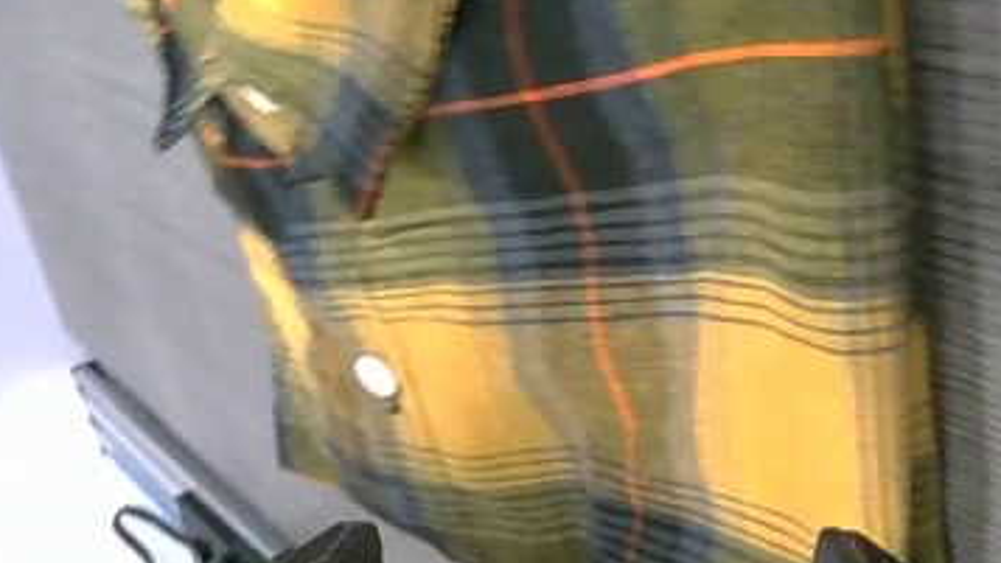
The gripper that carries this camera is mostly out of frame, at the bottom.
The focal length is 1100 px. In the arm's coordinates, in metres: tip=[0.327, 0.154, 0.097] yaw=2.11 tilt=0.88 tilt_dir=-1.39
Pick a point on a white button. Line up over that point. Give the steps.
White button: pixel (374, 373)
Where the gripper would land: (876, 383)
Error right in the image ≈ -0.133 m
Error up in the image ≈ -0.053 m
Image right, in the arm's axes = (cos(yaw), sin(yaw)) = (cos(2.11), sin(2.11)) = (-0.513, 0.858)
Image up, in the arm's axes = (-sin(yaw), cos(yaw)) = (-0.858, -0.513)
Move = error right × image right + error up × image up = -0.133 × (-0.513, 0.858) + (-0.053) × (-0.858, -0.513) = (0.114, -0.087) m
New position = tip + move = (0.327, 0.154) + (0.114, -0.087) = (0.441, 0.067) m
Distance to move = √(0.114² + (-0.087)²) = 0.143 m
Lined up already (within 0.02 m)? 0.143 ≥ 0.02, so no
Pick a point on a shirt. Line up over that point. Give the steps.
Shirt: pixel (525, 23)
Where the gripper would land: (876, 383)
Error right in the image ≈ -0.079 m
Error up in the image ≈ 0.044 m
Image right, in the arm's axes = (cos(yaw), sin(yaw)) = (cos(2.11), sin(2.11)) = (-0.513, 0.858)
Image up, in the arm's axes = (-sin(yaw), cos(yaw)) = (-0.858, -0.513)
Move = error right × image right + error up × image up = -0.079 × (-0.513, 0.858) + 0.044 × (-0.858, -0.513) = (0.003, -0.090) m
New position = tip + move = (0.327, 0.154) + (0.003, -0.090) = (0.330, 0.064) m
Distance to move = √(0.003² + (-0.090)²) = 0.090 m
Lined up already (within 0.02 m)? 0.090 ≥ 0.02, so no
